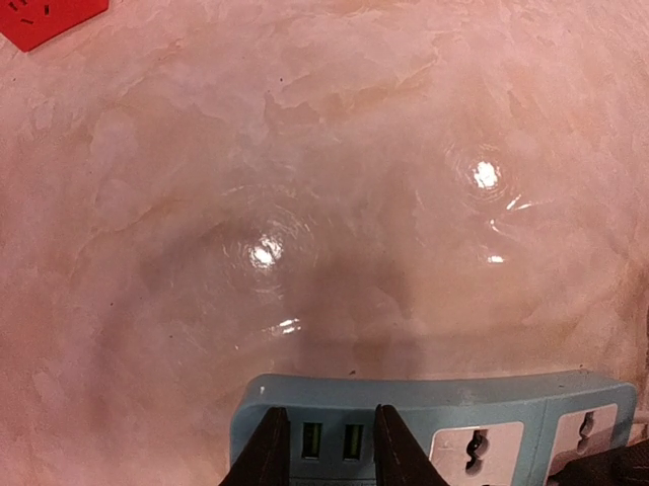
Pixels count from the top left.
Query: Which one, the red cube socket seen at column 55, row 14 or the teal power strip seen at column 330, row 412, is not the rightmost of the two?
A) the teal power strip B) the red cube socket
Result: B)
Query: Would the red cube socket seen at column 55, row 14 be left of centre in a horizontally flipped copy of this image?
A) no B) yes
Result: A)
